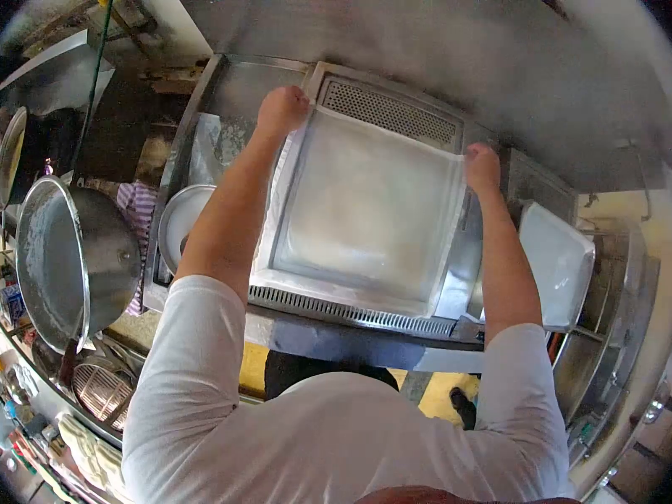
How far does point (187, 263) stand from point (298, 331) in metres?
0.361

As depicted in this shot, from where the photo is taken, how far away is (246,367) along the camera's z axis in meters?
1.398

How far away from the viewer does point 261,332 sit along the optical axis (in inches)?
22.48

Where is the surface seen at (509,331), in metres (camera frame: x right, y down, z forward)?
(0.232, 0.106, 0.277)

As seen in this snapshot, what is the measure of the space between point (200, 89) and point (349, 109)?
1.290ft

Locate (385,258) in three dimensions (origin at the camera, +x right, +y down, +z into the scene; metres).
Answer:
(0.106, 0.013, 0.544)

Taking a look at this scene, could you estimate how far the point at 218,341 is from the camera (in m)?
0.207

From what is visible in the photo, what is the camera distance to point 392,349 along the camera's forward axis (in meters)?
0.605

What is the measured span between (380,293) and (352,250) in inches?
4.35

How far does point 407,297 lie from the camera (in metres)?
0.553

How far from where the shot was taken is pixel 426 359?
637mm

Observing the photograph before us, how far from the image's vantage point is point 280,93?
1.291 ft

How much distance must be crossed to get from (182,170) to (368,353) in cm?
63.9

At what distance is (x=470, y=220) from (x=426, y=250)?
0.227 m

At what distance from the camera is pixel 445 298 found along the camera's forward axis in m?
0.682

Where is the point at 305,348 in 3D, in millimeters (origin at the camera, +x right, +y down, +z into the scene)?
(-71, 225, 573)

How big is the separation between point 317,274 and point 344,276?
5.3 centimetres

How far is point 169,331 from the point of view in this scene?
7.55 inches
